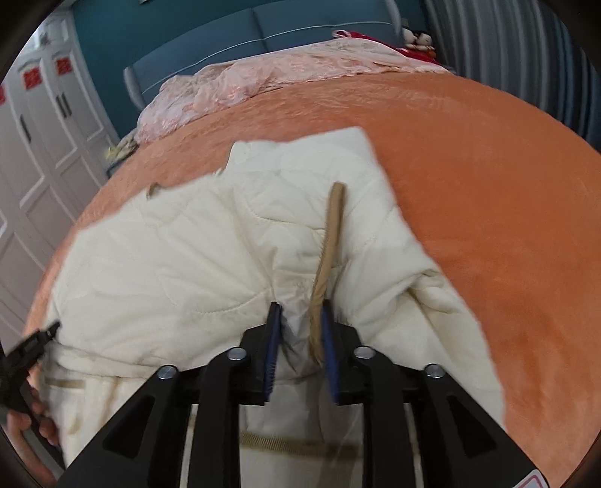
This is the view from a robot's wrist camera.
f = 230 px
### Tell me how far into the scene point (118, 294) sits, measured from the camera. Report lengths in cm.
Approx. 17.0 cm.

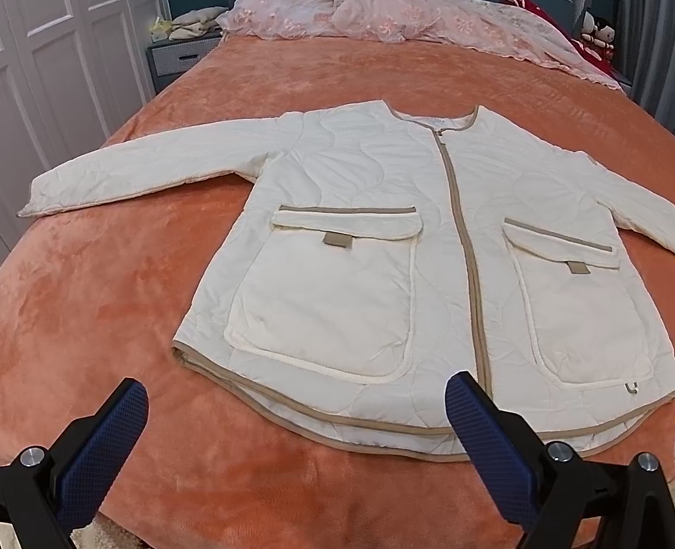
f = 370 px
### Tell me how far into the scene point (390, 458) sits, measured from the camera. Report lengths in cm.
Approx. 22.9 cm.

